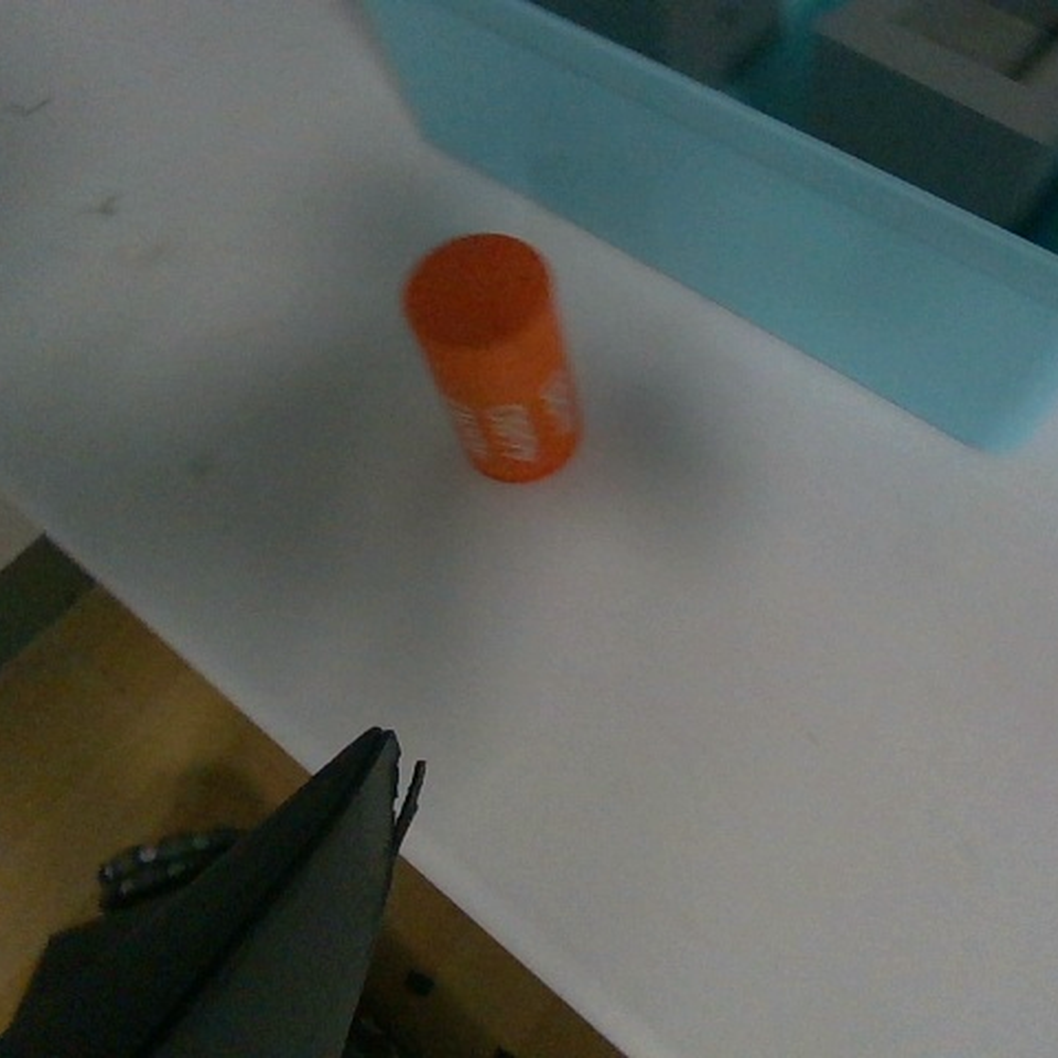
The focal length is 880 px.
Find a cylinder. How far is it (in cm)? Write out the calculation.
Position in the image: (497, 360)
Edge pixels: (433, 373), (564, 343)
Apparent span = √((564 − 433)² + (373 − 343)²) = 134 px
True span ≈ 4.2 cm
Depth = focal length × true span ÷ apparent span = 880 × 4.2 ÷ 134 = 27.6 cm
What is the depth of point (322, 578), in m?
0.312
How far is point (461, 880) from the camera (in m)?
0.269
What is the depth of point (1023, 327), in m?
0.253
